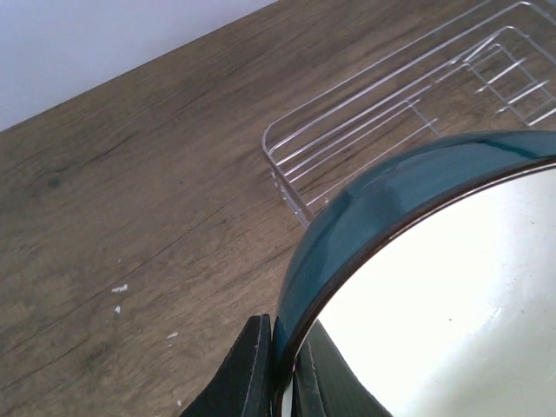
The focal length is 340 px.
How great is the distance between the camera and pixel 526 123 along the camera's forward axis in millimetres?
441

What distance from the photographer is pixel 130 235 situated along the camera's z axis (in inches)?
14.02

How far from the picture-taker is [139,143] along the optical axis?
393 mm

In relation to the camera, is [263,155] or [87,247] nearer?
[87,247]

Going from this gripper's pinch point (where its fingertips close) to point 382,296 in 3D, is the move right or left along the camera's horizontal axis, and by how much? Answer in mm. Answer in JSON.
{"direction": "right", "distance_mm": 30}

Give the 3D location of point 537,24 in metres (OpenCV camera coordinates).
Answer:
(0.381, -0.278, 0.502)

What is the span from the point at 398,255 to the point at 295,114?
0.351 meters

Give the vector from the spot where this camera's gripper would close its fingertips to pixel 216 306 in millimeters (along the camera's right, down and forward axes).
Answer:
(-65, 60, 244)

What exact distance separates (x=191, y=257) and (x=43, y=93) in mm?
256

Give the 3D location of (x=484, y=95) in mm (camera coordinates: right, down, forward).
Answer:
(272, -155, 451)

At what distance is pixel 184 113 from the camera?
1.348ft

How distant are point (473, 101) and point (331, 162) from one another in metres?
0.220

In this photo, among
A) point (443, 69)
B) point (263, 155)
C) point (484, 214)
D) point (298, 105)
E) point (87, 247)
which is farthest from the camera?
point (443, 69)

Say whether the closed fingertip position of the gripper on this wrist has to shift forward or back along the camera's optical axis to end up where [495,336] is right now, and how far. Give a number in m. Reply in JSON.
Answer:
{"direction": "forward", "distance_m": 0.019}

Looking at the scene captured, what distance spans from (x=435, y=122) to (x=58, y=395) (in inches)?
19.76

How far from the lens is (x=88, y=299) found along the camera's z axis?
332 mm

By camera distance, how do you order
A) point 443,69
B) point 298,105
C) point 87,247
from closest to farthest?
1. point 87,247
2. point 298,105
3. point 443,69

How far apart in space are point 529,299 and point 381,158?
12.35 inches

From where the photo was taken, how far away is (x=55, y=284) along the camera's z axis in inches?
13.18

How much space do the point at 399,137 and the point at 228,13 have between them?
279 millimetres

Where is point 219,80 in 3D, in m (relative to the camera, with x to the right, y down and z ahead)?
(-0.079, -0.167, 0.431)

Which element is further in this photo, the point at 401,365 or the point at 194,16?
the point at 194,16

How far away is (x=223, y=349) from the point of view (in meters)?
0.326

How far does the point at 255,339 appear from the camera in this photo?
7.6 centimetres

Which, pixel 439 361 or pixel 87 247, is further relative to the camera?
pixel 87 247

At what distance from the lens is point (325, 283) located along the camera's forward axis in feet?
0.217

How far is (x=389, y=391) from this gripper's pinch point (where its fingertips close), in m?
0.047
